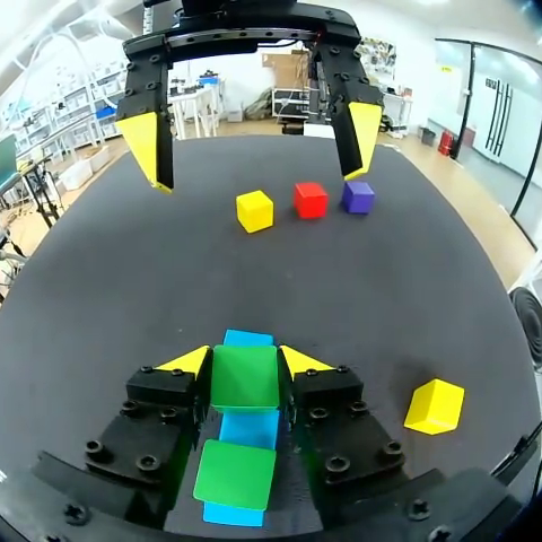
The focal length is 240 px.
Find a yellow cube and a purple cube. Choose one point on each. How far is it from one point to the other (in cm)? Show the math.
Yellow cube: pixel (254, 208), depth: about 23.9 cm
Purple cube: pixel (357, 198), depth: about 26.2 cm
Offset across the image: about 12.6 cm
Depth offset = 26.2 - 23.9 = 2.3 cm
Total distance = sqrt(offset across the image^2 + depth offset^2) = sqrt(12.6^2 + 2.3^2) = 12.8 cm
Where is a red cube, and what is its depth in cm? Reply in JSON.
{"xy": [309, 197], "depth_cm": 25.3}
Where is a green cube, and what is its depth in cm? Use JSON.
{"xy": [244, 375], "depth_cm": 9.5}
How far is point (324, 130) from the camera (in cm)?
205.7
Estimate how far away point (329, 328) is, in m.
0.175
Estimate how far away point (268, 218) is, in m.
0.253
